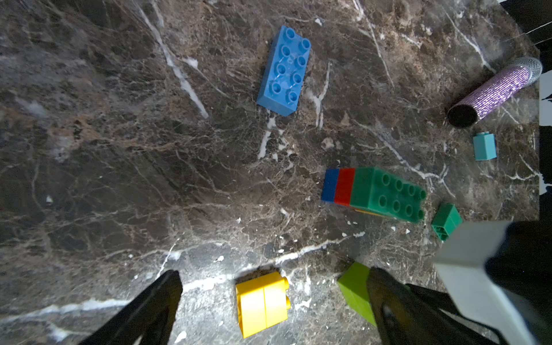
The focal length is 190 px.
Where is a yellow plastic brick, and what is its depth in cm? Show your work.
Position in the image: (262, 303)
Edge pixels: (238, 312), (286, 296)
Apparent size = sqrt((286 - 238)**2 + (312 - 296)**2) = 51 px
True size ~ 4.0 cm
Depth = focal length * true size / apparent size = 190 * 4.0 / 51 = 14.9 cm
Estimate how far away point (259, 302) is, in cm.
15.3
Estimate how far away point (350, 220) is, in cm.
21.4
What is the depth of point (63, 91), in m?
0.123
